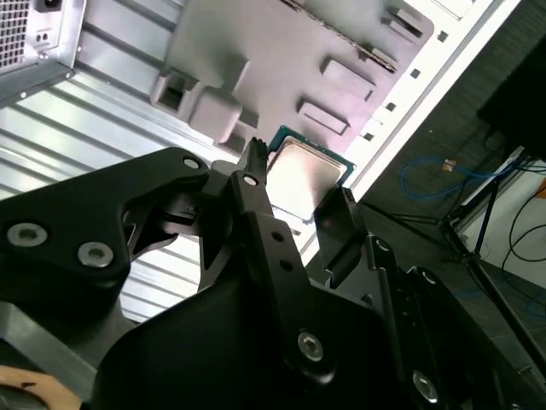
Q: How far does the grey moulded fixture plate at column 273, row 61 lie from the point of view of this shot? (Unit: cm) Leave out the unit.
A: 33.6
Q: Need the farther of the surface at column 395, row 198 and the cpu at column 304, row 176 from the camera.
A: surface at column 395, row 198
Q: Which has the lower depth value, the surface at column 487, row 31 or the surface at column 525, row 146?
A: surface at column 487, row 31
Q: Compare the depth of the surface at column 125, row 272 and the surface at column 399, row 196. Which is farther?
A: surface at column 399, row 196
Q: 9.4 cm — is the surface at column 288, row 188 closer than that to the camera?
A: no
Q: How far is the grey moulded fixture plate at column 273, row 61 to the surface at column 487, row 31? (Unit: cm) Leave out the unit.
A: 20.8
